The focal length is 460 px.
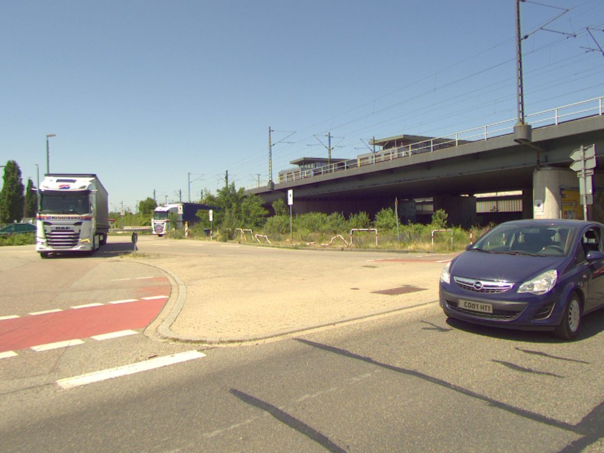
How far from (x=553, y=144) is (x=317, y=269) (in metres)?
22.5

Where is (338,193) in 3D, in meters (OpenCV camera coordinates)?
(5.02, -4.37, 63.97)

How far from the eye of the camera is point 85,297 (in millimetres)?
8862

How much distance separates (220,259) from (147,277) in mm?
6354

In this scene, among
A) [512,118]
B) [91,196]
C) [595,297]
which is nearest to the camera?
[595,297]

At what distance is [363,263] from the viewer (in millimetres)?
17408

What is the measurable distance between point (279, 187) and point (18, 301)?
5720 cm

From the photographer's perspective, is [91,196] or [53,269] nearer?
[53,269]

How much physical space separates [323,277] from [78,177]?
16648 millimetres

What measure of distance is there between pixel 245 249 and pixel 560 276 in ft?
70.5

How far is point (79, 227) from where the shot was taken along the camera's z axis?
2123 centimetres

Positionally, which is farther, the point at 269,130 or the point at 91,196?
the point at 269,130

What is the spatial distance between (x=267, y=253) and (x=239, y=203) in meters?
28.9

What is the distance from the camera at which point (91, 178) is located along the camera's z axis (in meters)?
23.4

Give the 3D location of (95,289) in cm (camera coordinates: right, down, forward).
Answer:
(-468, 138, 1007)

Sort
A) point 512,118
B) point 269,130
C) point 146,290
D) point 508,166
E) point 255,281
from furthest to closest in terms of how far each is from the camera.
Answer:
point 269,130, point 508,166, point 512,118, point 255,281, point 146,290

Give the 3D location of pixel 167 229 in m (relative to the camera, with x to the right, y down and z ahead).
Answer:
(-16.54, 0.36, 54.94)

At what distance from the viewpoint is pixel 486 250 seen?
6.94 m

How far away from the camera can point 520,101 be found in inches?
1131

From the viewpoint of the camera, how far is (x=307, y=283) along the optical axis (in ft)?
36.3

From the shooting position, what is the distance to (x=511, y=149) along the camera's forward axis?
32.7 meters

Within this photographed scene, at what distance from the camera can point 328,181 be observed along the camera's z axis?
185 feet

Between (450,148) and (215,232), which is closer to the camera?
(450,148)
